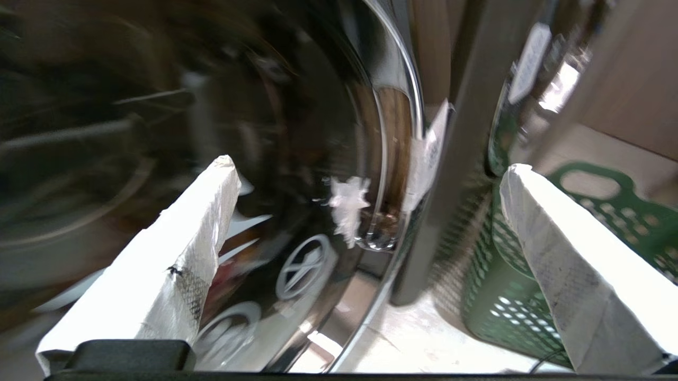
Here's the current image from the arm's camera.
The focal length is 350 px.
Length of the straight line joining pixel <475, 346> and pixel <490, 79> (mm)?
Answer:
I'd say 603 millimeters.
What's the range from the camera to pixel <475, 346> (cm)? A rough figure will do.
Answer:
It's roughly 77 centimeters from the lens.
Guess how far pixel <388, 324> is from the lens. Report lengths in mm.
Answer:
804 millimeters, roughly.
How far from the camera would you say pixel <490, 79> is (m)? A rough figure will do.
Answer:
Looks like 0.43 meters.
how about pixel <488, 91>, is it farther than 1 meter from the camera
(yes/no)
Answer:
no
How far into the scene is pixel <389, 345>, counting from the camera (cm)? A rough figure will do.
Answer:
Looks like 77 centimeters.
